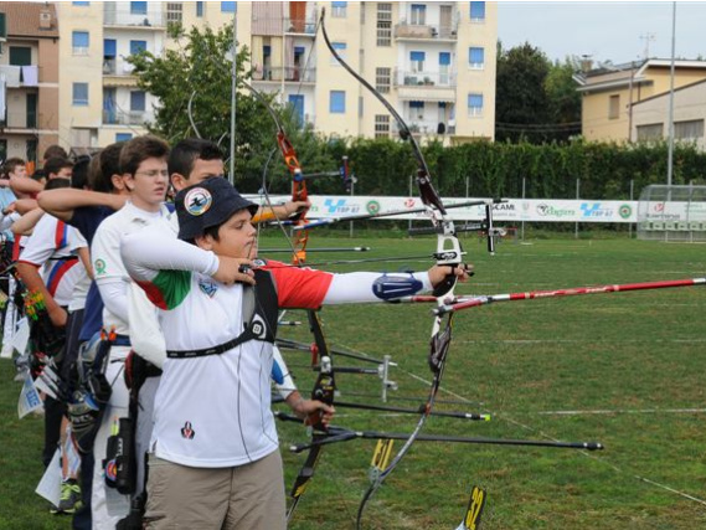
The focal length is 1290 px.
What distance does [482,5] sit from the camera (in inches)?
2902

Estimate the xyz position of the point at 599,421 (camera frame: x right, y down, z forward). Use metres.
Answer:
(1.79, 1.13, 9.31)

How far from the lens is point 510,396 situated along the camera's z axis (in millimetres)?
10440

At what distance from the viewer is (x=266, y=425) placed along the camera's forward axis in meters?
4.22

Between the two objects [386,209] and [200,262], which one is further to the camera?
[386,209]

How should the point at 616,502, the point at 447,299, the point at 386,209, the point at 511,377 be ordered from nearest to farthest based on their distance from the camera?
the point at 447,299 < the point at 616,502 < the point at 511,377 < the point at 386,209

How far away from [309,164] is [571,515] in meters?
45.5

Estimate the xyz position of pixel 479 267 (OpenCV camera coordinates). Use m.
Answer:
(2.76, 0.05, 28.05)

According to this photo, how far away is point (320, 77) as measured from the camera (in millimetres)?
70696

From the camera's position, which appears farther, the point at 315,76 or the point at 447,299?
the point at 315,76

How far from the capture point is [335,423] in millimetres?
8993

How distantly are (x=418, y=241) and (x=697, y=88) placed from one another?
106 feet

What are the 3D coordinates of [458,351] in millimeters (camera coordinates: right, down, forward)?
(1108, 913, 13511)

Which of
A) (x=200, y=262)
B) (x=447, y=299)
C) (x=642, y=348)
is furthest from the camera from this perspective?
(x=642, y=348)

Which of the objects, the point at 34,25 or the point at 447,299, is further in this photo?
the point at 34,25

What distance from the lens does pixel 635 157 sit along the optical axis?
184ft

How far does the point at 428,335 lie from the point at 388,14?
195 ft

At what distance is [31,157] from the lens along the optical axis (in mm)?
72642

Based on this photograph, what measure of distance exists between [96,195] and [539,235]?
142 ft

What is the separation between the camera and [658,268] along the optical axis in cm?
2777

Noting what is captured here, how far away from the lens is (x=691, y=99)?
70.9m

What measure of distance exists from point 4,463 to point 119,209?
10.1 feet

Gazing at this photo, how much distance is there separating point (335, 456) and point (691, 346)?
6900mm
